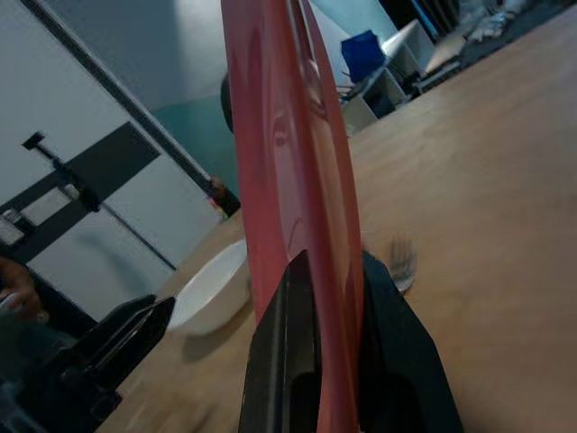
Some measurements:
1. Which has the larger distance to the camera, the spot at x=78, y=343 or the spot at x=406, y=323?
Probably the spot at x=78, y=343.
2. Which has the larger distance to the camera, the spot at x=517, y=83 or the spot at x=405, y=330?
Probably the spot at x=517, y=83.
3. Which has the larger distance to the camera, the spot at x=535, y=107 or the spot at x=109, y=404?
Probably the spot at x=535, y=107.
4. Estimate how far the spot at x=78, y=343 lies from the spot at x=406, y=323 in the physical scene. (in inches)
Best guess: 9.4in.
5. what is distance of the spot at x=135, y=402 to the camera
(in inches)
Roughly 17.6in.
